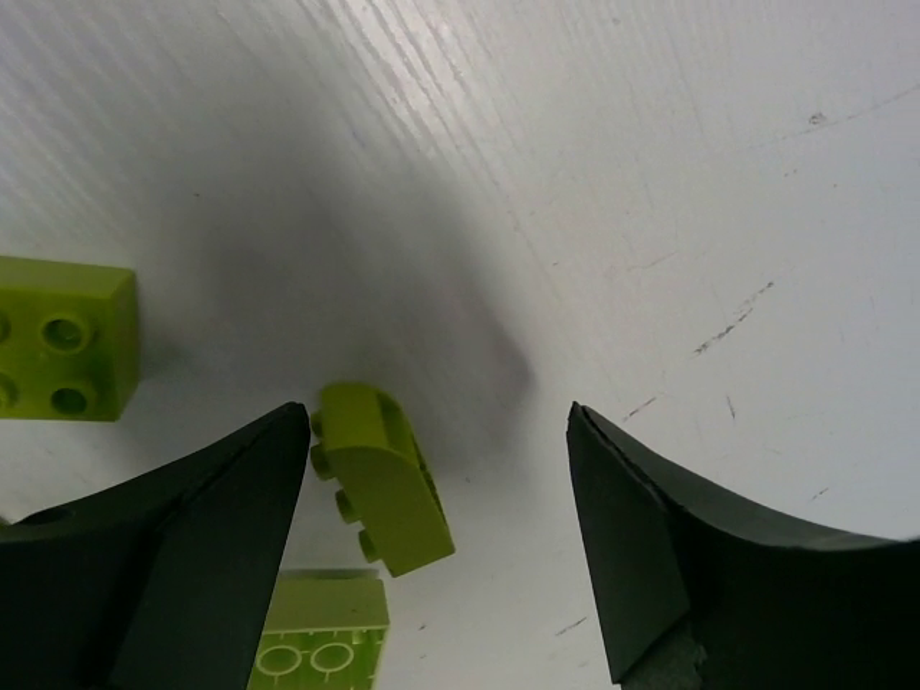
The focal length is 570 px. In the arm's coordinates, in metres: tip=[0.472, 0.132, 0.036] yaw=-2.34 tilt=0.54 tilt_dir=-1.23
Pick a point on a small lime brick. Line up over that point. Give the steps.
Small lime brick: at (68, 315)
Spot straight below the gripper: (422, 384)
Gap right in the picture ≈ -0.078 m
Gap up in the picture ≈ 0.036 m
Picture right, in the arm's axes = (cos(yaw), sin(yaw)) = (cos(-2.34), sin(-2.34)) = (-0.696, -0.718)
Picture up, in the arm's axes = (-sin(yaw), cos(yaw)) = (0.718, -0.696)
Move = gap right × picture right + gap up × picture up = -0.078 × (-0.696, -0.718) + 0.036 × (0.718, -0.696) = (0.080, 0.031) m
Goal = tip + move = (0.472, 0.132) + (0.080, 0.031) = (0.552, 0.163) m
Distance to move = √(0.080² + 0.031²) = 0.086 m
Lined up to begin with (within 0.02 m)? 0.086 ≥ 0.02, so no
